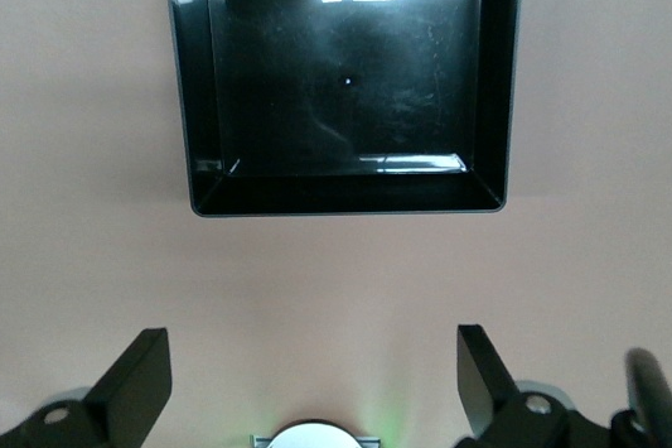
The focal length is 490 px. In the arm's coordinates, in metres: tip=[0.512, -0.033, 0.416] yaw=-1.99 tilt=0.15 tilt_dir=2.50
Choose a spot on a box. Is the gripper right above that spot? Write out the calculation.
Box: at (348, 196)
Spot straight below the gripper: (345, 110)
Offset right in the picture ≈ 0.004 m
Offset up in the picture ≈ -0.086 m
Picture right, in the arm's axes = (cos(yaw), sin(yaw)) = (cos(-1.99), sin(-1.99)) = (-0.407, -0.913)
Picture up, in the arm's axes = (-sin(yaw), cos(yaw)) = (0.913, -0.407)
Move = offset right × picture right + offset up × picture up = 0.004 × (-0.407, -0.913) + (-0.086) × (0.913, -0.407) = (-0.080, 0.031) m
New position = tip + move = (0.512, -0.033) + (-0.080, 0.031) = (0.432, -0.002) m
Length of the move = √((-0.080)² + 0.031²) = 0.086 m
Lined up (within 0.02 m)? 0.086 ≥ 0.02, so no
